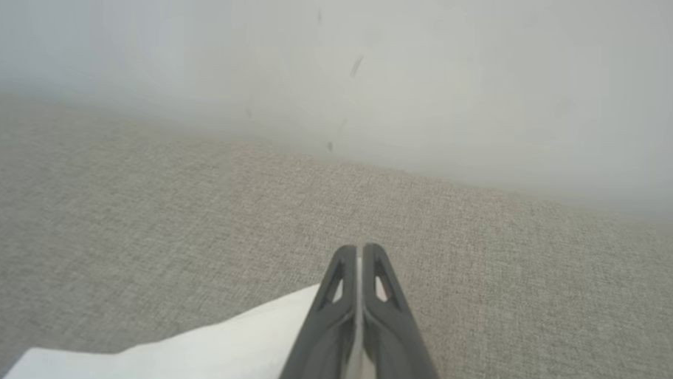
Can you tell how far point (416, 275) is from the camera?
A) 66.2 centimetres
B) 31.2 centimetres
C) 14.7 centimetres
C
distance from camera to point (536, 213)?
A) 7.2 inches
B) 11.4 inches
A
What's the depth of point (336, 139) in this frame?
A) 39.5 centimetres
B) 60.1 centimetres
A
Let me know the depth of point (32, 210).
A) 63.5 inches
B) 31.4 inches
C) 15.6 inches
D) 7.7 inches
D
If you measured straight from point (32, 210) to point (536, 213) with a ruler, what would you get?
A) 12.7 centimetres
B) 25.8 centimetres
B
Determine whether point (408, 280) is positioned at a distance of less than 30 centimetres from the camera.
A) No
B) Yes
B
